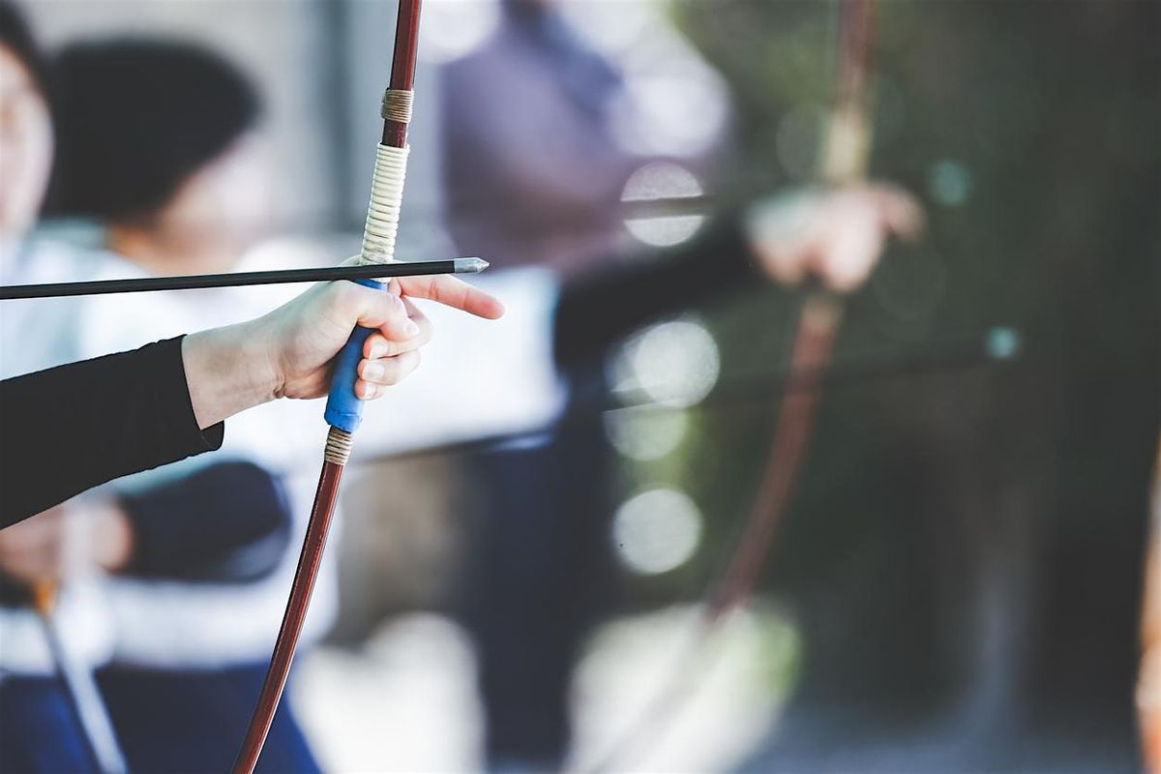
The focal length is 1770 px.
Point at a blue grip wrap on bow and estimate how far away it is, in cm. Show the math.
Location: (347, 377)
Edge pixels: (338, 427), (368, 280)
Span in pixels = √((368 − 338)² + (427 − 280)²) = 150 px
Physical span ≈ 10.1 cm
Depth = focal length × physical span ÷ span in pixels = 1770 × 10.1 ÷ 150 = 119.2 cm
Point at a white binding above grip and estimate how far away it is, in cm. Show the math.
Location: (384, 205)
Edge pixels: (375, 262), (394, 147)
Span in pixels = √((394 − 375)² + (262 − 147)²) = 117 px
Physical span ≈ 7.8 cm
Depth = focal length × physical span ÷ span in pixels = 1770 × 7.8 ÷ 117 = 118.0 cm
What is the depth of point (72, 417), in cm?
119.1
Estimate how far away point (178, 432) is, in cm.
118.6
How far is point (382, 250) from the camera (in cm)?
119.7
